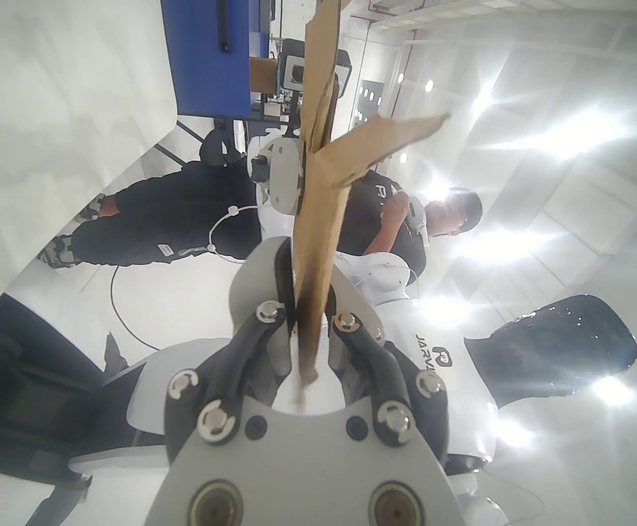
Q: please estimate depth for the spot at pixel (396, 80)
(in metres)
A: 6.354 m
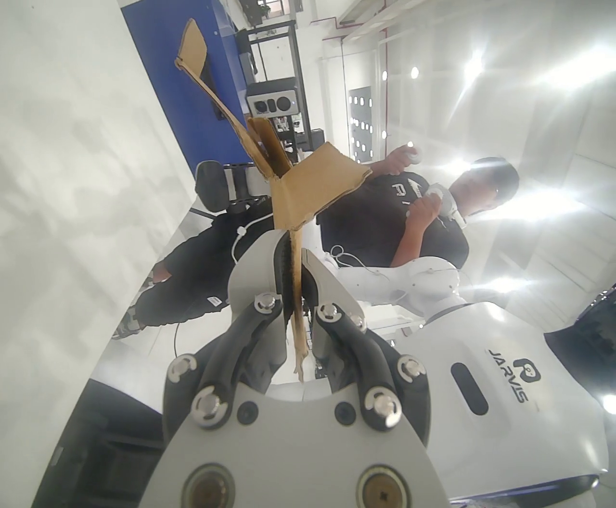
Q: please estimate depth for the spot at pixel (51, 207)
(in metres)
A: 0.216 m
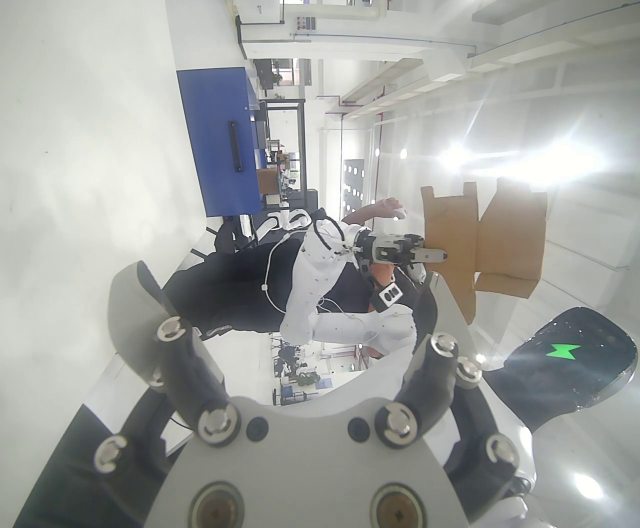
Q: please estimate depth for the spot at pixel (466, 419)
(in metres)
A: 0.071 m
